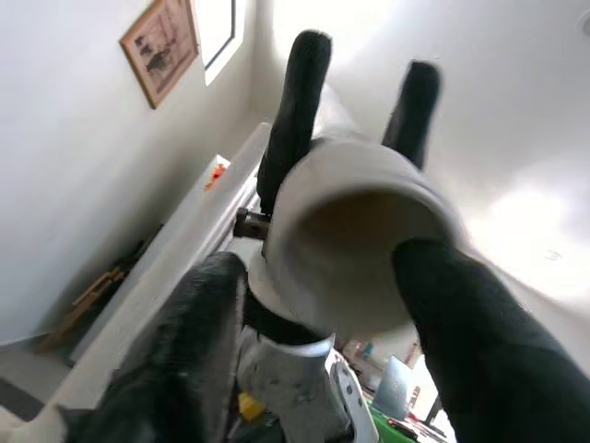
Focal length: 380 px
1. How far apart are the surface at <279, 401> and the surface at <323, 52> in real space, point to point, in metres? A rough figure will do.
They're about 0.19m apart.
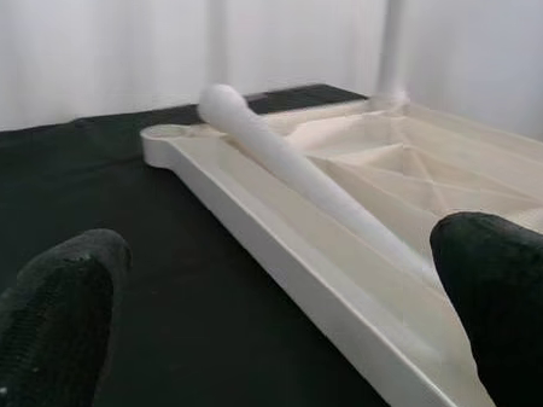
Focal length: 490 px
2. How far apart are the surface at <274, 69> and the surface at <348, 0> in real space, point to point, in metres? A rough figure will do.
They're about 0.18m apart.
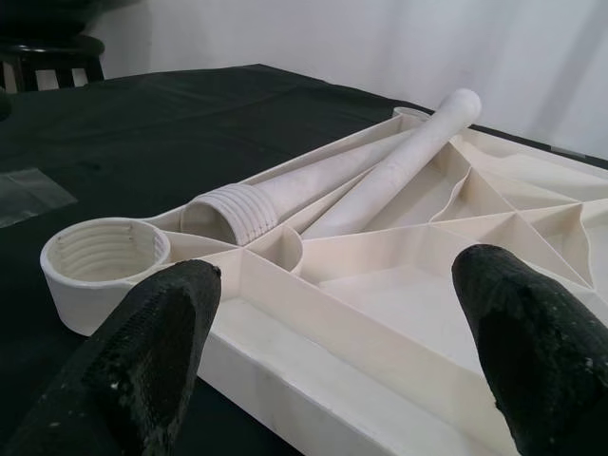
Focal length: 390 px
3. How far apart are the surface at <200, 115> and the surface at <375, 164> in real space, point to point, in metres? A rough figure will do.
They're about 0.24m apart.
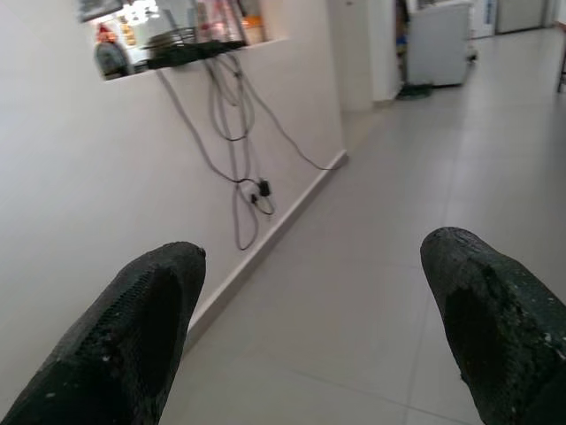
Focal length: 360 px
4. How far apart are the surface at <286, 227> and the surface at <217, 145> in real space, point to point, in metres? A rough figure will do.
They're about 0.52m apart.
